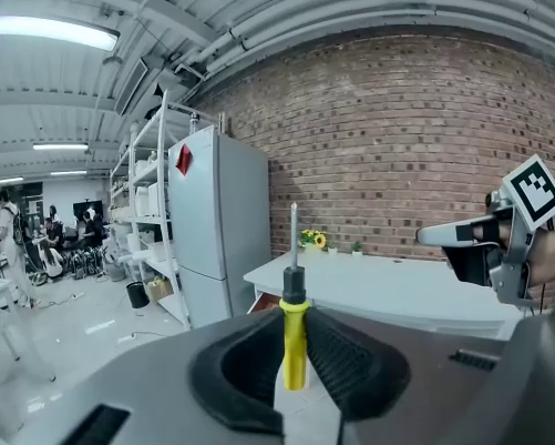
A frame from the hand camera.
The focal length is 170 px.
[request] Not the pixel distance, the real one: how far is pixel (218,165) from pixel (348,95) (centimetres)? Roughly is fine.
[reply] 99 cm.
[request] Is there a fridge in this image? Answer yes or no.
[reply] Yes.
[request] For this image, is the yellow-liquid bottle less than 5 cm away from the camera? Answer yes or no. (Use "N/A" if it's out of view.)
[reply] N/A
